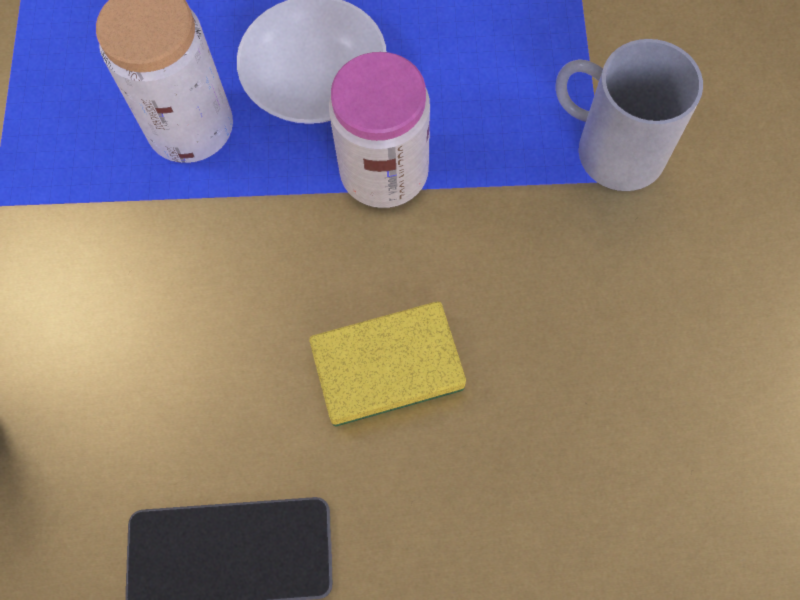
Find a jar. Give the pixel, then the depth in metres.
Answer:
[381, 128], 0.683 metres

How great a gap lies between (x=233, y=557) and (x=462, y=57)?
0.497 meters

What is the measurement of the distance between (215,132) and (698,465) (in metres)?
0.497

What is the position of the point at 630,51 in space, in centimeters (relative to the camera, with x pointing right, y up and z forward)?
(18.8, 20.3, 73.4)

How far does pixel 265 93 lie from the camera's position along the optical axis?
0.833 meters

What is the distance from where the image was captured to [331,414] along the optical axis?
71.4 cm

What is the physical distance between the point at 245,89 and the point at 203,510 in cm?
37.1

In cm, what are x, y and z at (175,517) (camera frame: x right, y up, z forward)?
(-17.6, -17.1, 70.5)

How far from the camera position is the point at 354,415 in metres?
0.718

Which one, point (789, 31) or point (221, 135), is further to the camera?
point (789, 31)

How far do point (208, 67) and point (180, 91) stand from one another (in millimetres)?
34

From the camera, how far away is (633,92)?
0.792 metres

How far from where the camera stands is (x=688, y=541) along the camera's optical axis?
0.699 m

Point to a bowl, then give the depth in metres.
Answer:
[302,55], 0.856 metres

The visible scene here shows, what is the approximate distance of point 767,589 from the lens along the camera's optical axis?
2.247 feet

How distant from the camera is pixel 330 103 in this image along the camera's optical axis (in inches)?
28.10

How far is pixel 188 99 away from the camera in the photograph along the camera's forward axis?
0.734 metres

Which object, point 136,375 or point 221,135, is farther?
point 221,135

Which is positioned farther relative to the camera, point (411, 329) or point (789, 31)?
point (789, 31)
